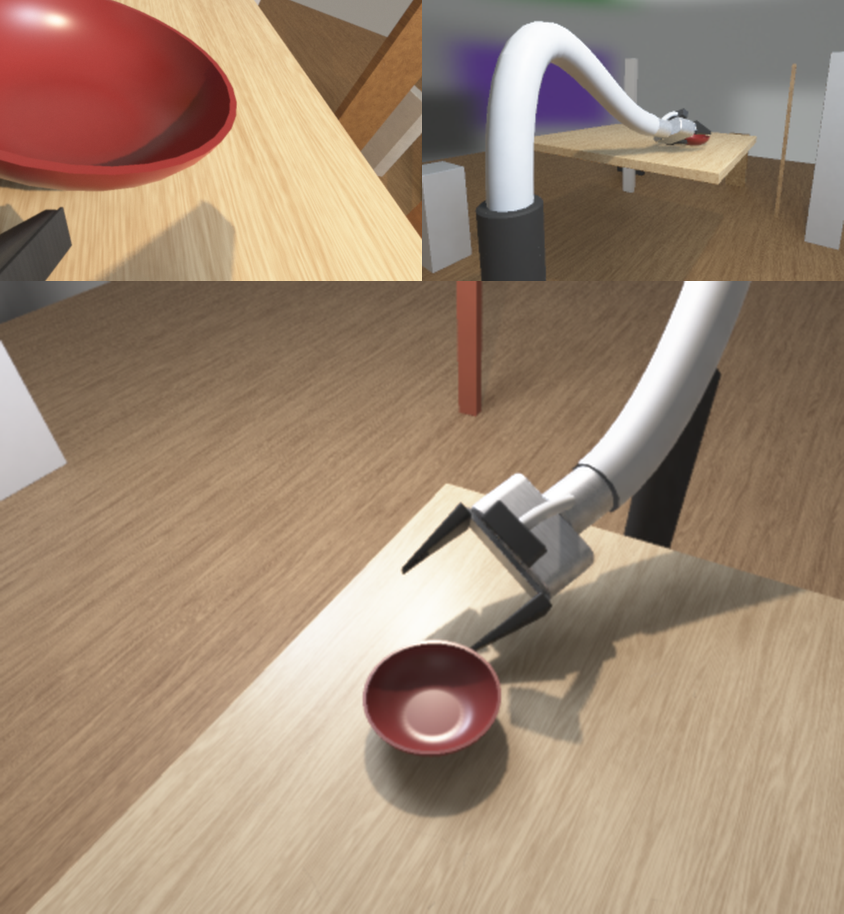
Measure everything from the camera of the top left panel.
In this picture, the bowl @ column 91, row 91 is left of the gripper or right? Left.
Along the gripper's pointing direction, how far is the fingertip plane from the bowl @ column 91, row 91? 80 mm.
